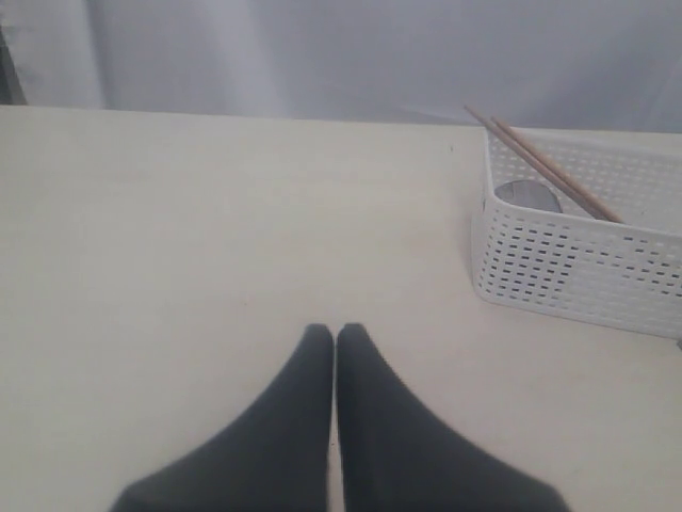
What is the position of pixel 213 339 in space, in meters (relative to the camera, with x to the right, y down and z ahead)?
(-0.086, 0.073, 0.359)

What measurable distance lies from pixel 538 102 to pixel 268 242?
1.810 ft

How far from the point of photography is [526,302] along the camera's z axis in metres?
0.401

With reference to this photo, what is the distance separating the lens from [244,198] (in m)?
0.506

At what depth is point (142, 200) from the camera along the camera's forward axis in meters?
0.492

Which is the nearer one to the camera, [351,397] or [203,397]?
[351,397]

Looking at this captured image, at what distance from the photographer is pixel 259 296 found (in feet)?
1.303

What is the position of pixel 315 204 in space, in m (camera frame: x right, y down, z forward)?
(-0.023, -0.027, 0.509)

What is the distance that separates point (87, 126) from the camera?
2.001 feet

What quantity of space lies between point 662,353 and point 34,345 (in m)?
0.429

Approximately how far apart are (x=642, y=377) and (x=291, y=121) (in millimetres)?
473

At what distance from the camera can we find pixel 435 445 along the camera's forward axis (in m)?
0.066

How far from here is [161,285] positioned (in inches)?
15.72

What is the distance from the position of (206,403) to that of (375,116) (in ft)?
1.910

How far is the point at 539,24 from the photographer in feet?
2.453

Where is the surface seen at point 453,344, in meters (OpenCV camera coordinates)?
(0.081, 0.079, 0.371)

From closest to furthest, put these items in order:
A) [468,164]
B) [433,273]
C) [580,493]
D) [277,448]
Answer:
1. [277,448]
2. [580,493]
3. [433,273]
4. [468,164]

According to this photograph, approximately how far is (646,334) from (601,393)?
7.9 cm

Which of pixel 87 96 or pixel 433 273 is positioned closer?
pixel 433 273

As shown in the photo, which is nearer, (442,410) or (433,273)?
(442,410)

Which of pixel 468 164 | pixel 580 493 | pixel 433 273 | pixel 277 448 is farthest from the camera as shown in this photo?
pixel 468 164

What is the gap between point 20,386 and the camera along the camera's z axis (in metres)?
0.318

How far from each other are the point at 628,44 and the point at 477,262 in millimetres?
549
